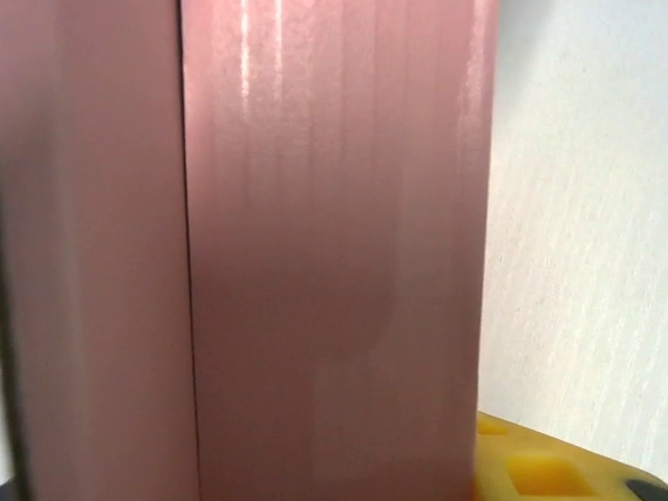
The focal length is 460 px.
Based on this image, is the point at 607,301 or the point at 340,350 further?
the point at 607,301

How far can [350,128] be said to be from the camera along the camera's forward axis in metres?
0.062

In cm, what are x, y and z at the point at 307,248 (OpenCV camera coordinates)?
(-0.4, 0.0, 6.3)

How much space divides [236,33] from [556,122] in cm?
15.4

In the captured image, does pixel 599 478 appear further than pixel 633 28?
No

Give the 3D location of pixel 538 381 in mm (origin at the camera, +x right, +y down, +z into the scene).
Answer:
(74, 47, 163)

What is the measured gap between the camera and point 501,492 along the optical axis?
0.059 metres

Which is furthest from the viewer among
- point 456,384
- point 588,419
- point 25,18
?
point 588,419

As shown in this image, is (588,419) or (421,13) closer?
(421,13)

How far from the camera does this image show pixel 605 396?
154mm

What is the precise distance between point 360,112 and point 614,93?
0.497 feet

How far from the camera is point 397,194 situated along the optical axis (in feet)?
0.206

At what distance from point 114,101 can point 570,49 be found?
0.603 ft

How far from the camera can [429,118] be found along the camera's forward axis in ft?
0.203

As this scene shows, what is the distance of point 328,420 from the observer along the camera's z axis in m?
0.066

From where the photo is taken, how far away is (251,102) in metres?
0.061

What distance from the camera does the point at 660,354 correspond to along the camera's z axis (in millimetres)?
148

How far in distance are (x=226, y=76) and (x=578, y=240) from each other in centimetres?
14.7

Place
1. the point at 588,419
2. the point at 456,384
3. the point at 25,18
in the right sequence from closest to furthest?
the point at 25,18, the point at 456,384, the point at 588,419

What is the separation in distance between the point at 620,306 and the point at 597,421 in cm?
4.0

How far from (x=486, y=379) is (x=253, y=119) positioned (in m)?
0.145

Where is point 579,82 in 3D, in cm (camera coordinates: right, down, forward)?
(9.4, -6.4, 17.6)

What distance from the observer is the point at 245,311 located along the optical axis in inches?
2.51
